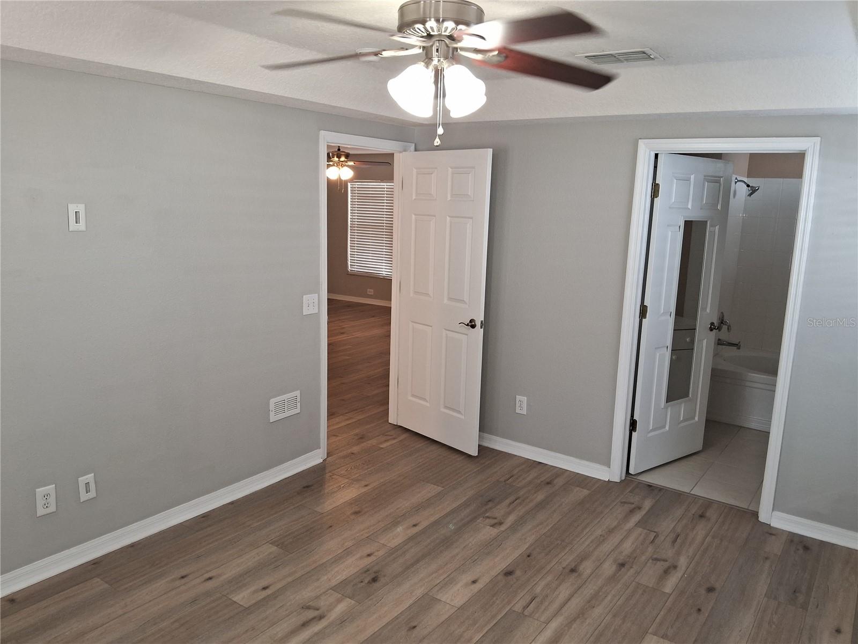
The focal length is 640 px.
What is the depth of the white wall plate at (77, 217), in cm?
277.5
